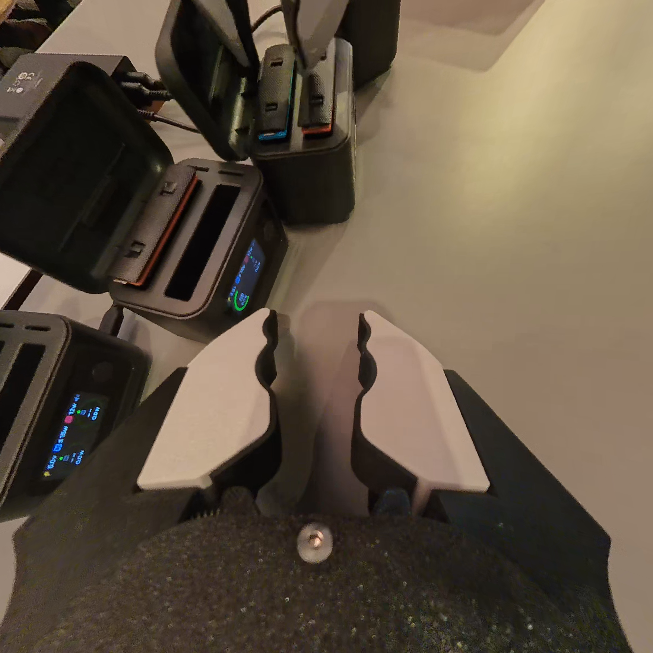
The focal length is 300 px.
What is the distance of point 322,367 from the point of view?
14.9 cm

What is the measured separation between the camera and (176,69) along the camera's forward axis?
10.6 cm

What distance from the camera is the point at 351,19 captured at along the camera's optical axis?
176 mm

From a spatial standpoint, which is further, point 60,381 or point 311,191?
point 311,191

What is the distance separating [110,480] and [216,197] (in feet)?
0.38

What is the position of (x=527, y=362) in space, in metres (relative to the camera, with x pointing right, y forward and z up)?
(0.091, 0.138, -0.016)

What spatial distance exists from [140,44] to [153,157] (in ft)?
0.76

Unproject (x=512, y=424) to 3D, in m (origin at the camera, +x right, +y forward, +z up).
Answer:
(0.079, 0.129, -0.042)

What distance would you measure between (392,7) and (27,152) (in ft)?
0.69

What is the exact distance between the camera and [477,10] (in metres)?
0.23

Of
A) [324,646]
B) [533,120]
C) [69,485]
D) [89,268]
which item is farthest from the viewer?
[533,120]

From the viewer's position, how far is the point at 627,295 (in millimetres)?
143

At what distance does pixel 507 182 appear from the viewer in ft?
0.57

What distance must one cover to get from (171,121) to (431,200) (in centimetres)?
18.5

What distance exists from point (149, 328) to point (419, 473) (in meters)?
0.16

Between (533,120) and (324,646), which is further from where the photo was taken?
(533,120)

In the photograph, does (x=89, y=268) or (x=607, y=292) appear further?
(x=607, y=292)

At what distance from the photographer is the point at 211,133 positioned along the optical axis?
12.6cm

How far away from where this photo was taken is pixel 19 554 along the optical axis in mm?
127

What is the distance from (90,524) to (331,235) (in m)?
0.16

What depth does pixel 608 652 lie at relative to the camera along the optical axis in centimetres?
4.1

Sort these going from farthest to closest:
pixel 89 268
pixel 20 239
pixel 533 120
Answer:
pixel 533 120, pixel 89 268, pixel 20 239

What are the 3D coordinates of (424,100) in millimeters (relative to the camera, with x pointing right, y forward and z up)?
(64, 203, 147)
